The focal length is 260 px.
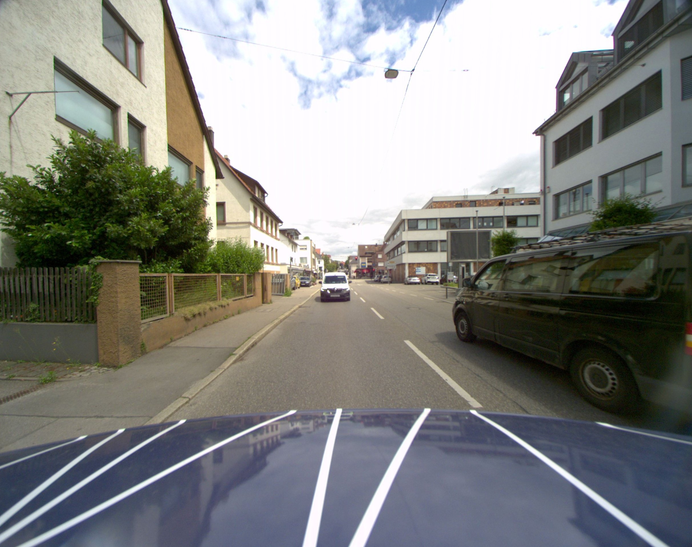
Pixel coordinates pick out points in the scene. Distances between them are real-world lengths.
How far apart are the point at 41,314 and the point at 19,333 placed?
26.9 inches

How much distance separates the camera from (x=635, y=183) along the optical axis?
464 inches

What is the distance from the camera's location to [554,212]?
53.6 ft

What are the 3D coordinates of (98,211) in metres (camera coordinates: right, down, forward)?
(-4.67, -1.17, 4.82)

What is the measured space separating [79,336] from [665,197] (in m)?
18.3

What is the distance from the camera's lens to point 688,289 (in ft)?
8.69

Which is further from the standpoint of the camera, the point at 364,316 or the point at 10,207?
the point at 364,316

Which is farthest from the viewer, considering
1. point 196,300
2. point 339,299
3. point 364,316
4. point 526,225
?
point 526,225

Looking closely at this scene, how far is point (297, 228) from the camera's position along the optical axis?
6895cm

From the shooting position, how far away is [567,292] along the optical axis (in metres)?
3.63

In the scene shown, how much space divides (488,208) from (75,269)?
47742 mm

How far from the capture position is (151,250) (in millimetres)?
5393

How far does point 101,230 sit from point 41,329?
192 centimetres

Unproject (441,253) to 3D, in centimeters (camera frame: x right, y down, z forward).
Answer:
(1540, -322, 4276)

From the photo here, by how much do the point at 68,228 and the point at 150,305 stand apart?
2142 mm

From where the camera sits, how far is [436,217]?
1686 inches

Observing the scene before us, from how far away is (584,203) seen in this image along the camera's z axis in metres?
14.4

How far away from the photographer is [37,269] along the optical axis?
5130 mm

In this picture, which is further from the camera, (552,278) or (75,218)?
(75,218)

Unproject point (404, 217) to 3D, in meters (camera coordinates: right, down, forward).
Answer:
(9.53, -9.09, 43.12)

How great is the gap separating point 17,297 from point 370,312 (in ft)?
32.1

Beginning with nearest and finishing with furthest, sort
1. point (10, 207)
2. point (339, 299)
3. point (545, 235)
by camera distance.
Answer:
point (10, 207) < point (339, 299) < point (545, 235)
